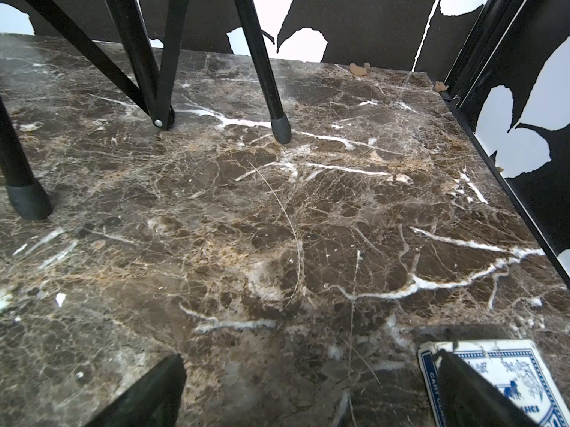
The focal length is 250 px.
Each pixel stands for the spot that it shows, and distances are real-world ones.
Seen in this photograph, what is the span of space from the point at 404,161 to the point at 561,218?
0.184m

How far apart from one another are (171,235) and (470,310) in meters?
0.225

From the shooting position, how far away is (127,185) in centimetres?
21.8

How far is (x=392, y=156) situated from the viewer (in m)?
0.267

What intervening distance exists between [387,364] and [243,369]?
8.7 cm

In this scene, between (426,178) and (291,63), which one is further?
(291,63)

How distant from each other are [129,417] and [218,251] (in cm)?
12.0

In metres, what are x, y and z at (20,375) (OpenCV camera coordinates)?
(-0.136, 0.079, 0.140)

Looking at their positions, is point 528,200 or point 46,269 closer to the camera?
point 46,269

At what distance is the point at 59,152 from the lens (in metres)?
0.234

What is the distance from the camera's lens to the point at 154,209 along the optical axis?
20.5 cm

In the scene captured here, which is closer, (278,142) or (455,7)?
(278,142)

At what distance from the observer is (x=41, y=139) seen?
24.2cm

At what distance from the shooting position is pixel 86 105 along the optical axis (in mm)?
275

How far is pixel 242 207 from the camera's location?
0.697 feet

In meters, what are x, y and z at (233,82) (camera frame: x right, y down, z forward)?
(-0.062, -0.150, 0.323)

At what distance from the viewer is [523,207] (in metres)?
0.291

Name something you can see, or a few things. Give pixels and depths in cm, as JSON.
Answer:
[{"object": "blue-and-white card box", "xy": [503, 376], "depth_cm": 12.8}]
